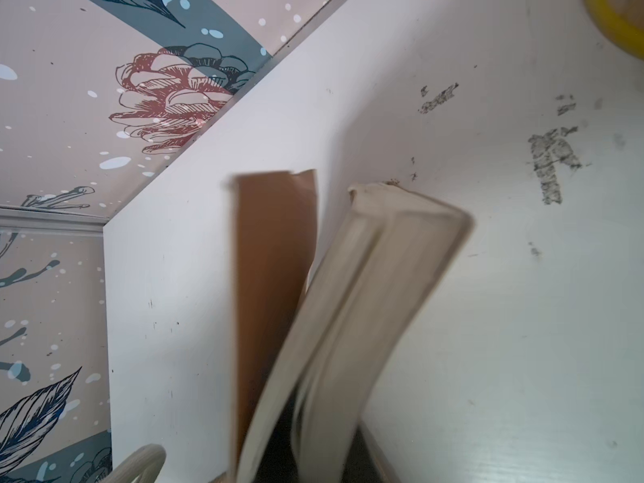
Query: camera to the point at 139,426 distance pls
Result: 50.6cm
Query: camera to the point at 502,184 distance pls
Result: 19.5cm
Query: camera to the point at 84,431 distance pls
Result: 58.9cm
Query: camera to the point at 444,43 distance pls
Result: 22.1cm
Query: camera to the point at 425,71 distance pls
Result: 22.9cm
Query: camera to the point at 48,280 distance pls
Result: 60.3cm
